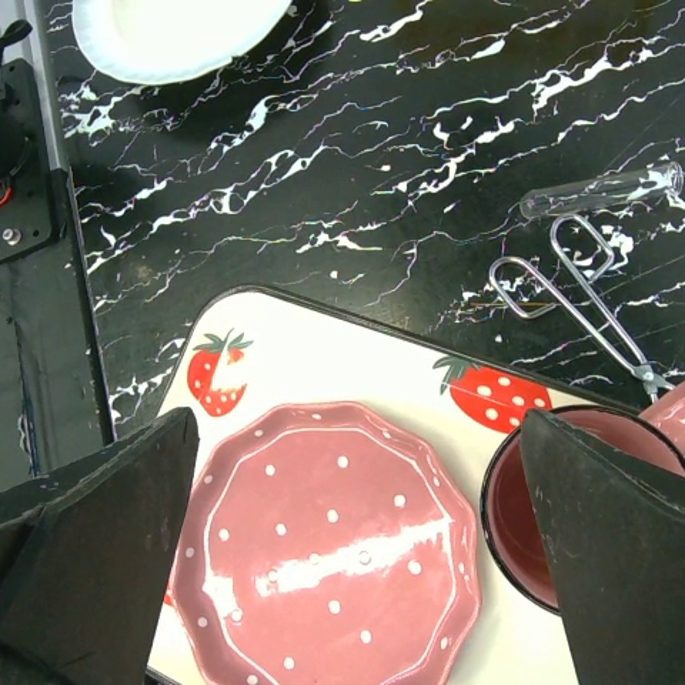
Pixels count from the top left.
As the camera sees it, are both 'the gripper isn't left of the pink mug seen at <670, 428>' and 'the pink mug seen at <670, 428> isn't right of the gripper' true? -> No
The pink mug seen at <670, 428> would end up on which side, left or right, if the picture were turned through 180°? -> Left
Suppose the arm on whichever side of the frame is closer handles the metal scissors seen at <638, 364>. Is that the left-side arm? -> No
